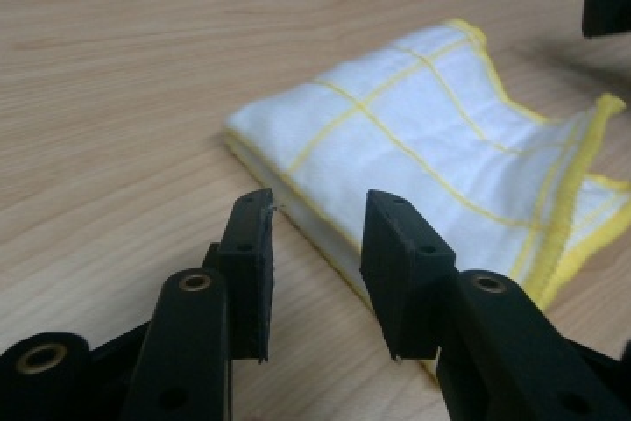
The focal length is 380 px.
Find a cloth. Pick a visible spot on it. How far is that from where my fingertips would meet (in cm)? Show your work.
Where the fingertips would meet: pixel (317, 217), depth ~ 11.2 cm
Cloth: pixel (404, 125), depth ~ 16.1 cm
Forward = object depth - fingertip depth = 16.1 - 11.2 = 4.9 cm
Right of the fingertips ~ 4.1 cm
Down from the fingertips ~ -3.8 cm
Straight-line distance = sqrt(forward**2 + right**2 + down**2) = sqrt(4.9**2 + 4.1**2 + (-3.8)**2) = 7.4 cm
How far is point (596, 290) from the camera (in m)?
0.163
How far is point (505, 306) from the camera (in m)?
0.064
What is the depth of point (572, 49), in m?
0.293
